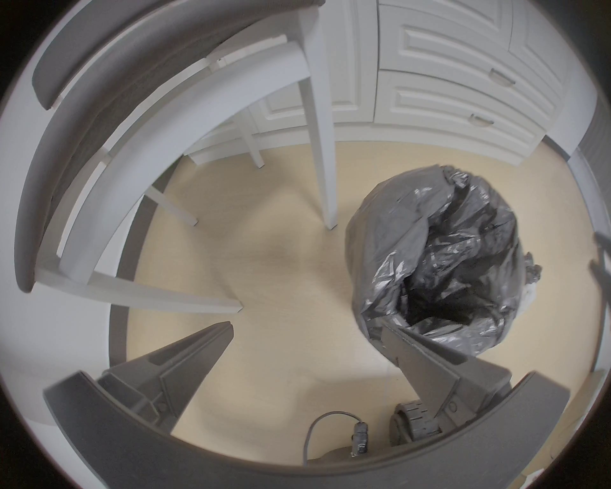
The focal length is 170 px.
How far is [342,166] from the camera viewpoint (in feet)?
1.67

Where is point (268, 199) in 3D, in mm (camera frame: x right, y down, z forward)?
(-118, -146, 512)

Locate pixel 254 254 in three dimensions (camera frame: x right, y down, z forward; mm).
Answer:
(-143, 26, 454)

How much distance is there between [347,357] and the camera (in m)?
0.32

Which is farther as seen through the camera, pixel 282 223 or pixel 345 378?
pixel 282 223

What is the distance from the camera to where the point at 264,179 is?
1.798ft

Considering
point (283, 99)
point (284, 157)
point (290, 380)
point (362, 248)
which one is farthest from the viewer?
point (284, 157)

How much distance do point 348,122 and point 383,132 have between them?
0.435 ft

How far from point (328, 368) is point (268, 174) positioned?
0.61m

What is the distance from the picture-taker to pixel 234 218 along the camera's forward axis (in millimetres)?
512

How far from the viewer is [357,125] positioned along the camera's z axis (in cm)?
47.5

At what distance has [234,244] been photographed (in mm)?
479

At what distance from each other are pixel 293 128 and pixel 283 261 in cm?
46.4

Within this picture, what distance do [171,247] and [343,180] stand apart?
0.68 metres

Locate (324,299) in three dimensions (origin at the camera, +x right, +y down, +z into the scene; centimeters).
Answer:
(4.5, 12.9, 37.8)

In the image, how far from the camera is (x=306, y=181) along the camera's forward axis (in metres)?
0.51

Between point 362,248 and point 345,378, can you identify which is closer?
point 362,248

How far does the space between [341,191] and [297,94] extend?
33.2 cm

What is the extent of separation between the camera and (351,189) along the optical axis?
0.47 m

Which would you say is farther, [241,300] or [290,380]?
[241,300]

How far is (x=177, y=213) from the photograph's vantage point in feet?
1.52

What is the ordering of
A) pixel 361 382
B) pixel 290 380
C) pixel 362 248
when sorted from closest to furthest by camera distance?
pixel 362 248
pixel 361 382
pixel 290 380

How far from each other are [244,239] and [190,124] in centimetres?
40.6
